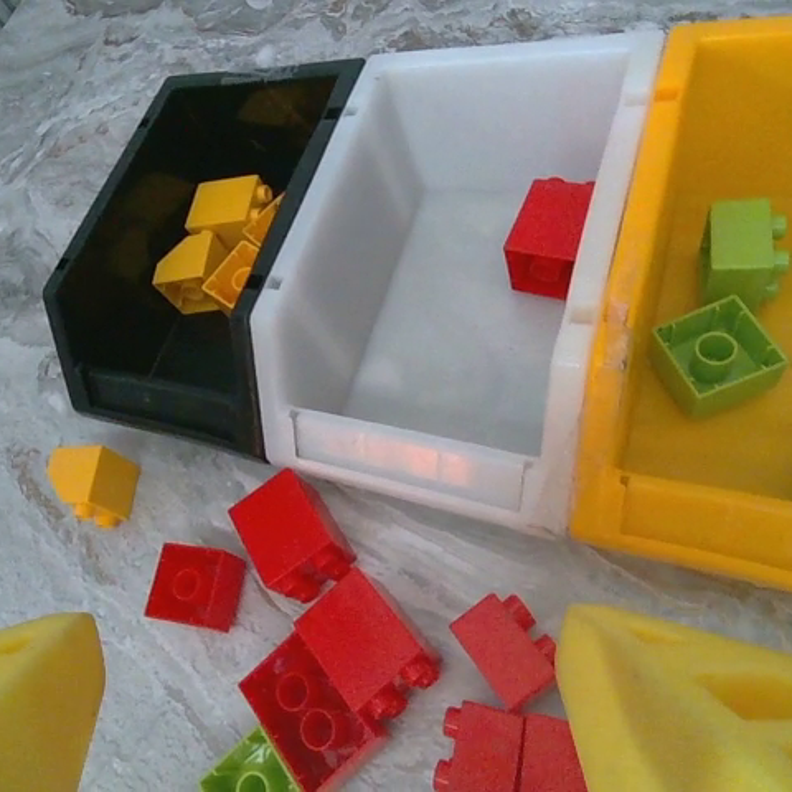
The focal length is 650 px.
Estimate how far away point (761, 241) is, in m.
0.228
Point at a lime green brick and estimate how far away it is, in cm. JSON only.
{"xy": [713, 358], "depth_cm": 23.5}
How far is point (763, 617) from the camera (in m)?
0.209
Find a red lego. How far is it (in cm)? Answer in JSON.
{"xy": [542, 243], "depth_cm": 26.4}
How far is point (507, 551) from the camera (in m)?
0.249
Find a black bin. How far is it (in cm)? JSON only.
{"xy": [134, 355], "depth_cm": 34.6}
